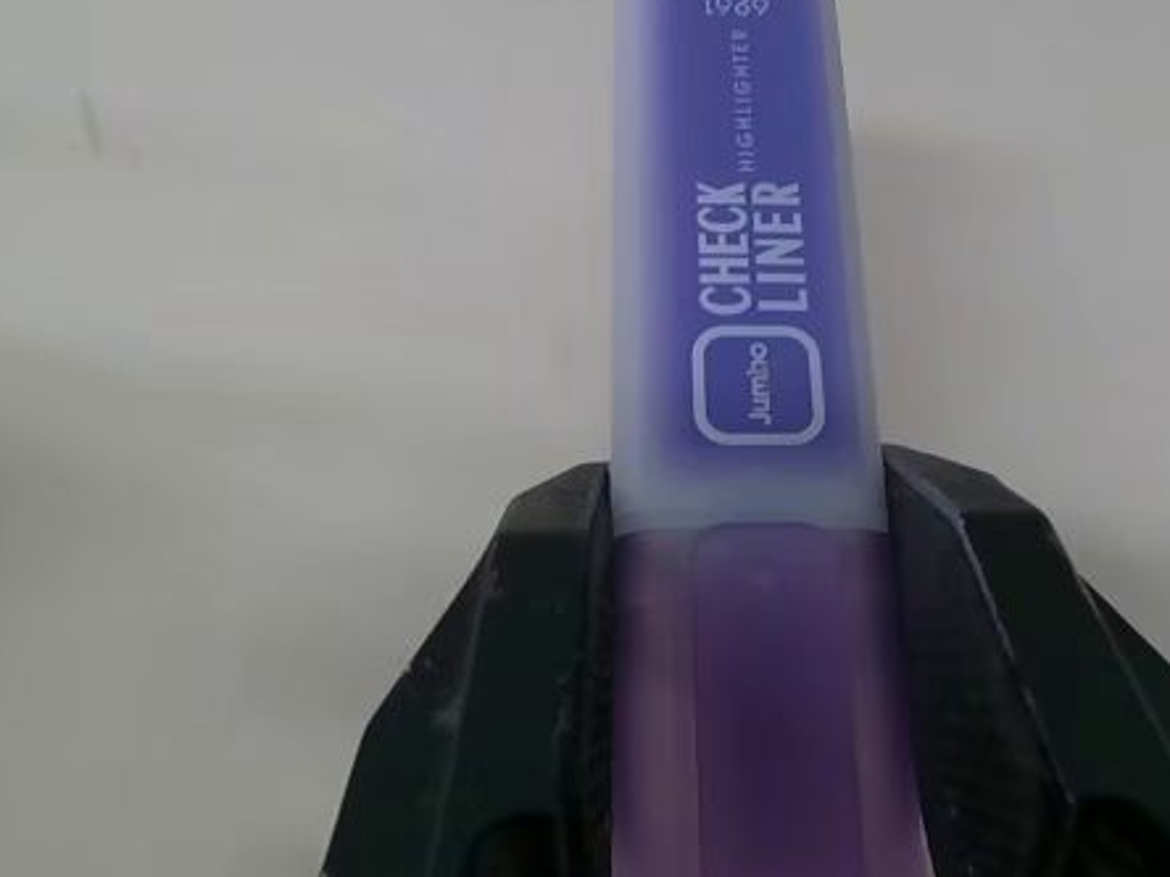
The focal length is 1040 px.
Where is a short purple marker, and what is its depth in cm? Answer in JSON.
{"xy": [770, 849], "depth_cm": 7.9}
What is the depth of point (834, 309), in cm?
9.5
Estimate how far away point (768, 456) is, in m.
0.090
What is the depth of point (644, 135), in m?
0.104
